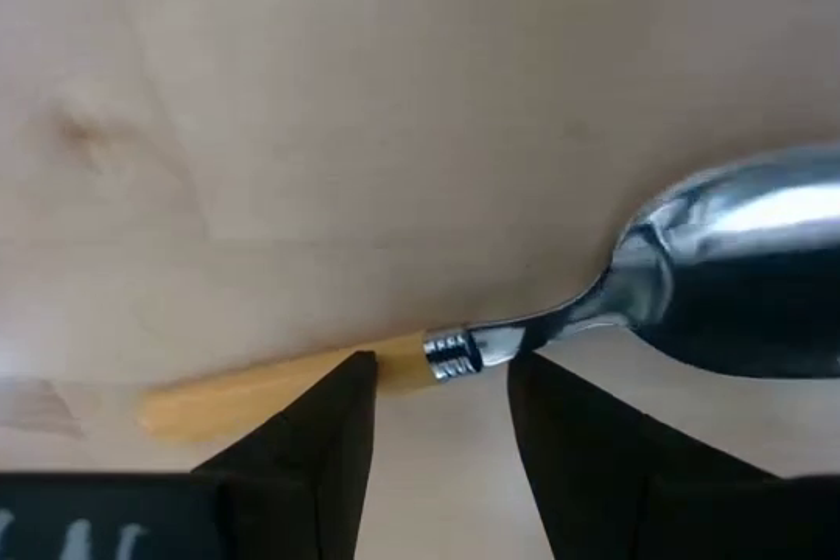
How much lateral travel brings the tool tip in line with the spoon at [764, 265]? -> 52 millimeters right
